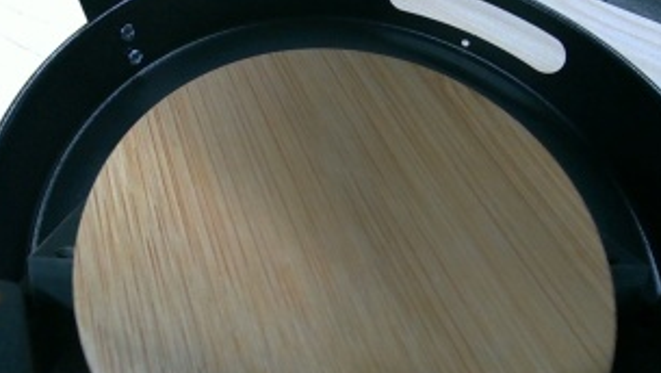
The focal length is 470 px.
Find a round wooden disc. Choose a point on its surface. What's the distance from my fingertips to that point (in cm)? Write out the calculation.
Where the fingertips would meet: pixel (302, 207), depth: about 11.2 cm
Round wooden disc: pixel (345, 278), depth: about 6.7 cm
Ahead = object depth - fingertip depth = 6.7 - 11.2 = -4.5 cm
Right of the fingertips: about 0.2 cm
Down from the fingertips: about 0.7 cm
Total distance = sqrt(ahead^2 + right^2 + down^2) = sqrt((-4.5)^2 + 0.2^2 + 0.7^2) = 4.6 cm
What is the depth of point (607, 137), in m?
0.201
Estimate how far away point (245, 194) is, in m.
0.074
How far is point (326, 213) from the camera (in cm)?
7.2
